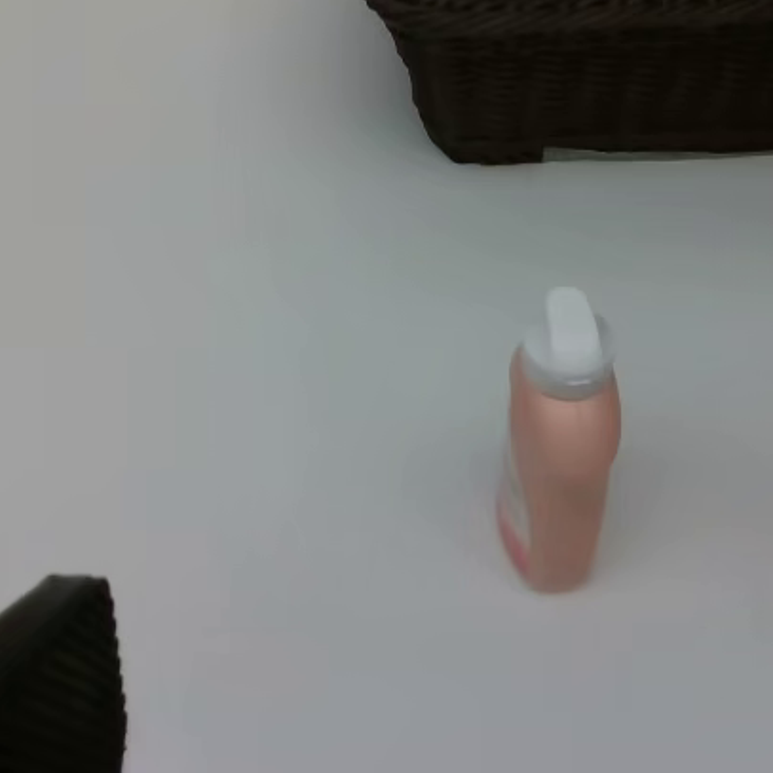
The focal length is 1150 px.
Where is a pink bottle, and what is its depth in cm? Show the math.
Position in the image: (565, 464)
Opposite edges: (508, 435), (618, 446)
Span in pixels = √((618 − 508)² + (446 − 435)²) = 111 px
True span ≈ 3.5 cm
Depth = focal length × true span / span in pixels = 1150 × 3.5 / 111 = 36.3 cm
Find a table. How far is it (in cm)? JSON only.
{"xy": [221, 337], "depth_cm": 47.0}
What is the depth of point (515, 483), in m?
0.375
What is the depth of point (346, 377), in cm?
45.9
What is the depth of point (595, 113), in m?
0.508
